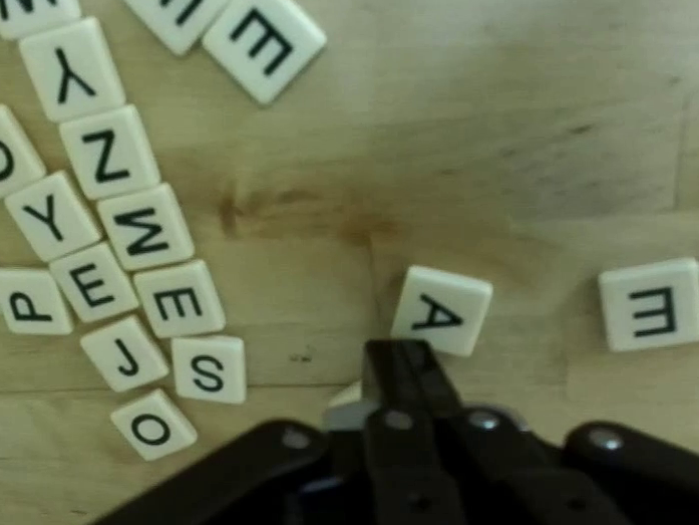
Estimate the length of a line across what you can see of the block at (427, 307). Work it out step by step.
Physical span ≈ 2.0 cm
Opposite edges: (397, 299), (483, 322)
Span in the image = √((483 - 397)² + (322 - 299)²) = 89 px
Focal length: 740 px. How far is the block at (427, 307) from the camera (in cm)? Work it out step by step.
Depth = focal length × physical span / span in the image = 740 × 2.0 / 89 = 16.6 cm
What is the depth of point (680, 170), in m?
0.143
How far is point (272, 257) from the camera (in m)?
0.174
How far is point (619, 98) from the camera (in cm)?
13.9
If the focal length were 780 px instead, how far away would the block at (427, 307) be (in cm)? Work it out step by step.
Depth = focal length × physical span / span in the image = 780 × 2.0 / 89 = 17.5 cm
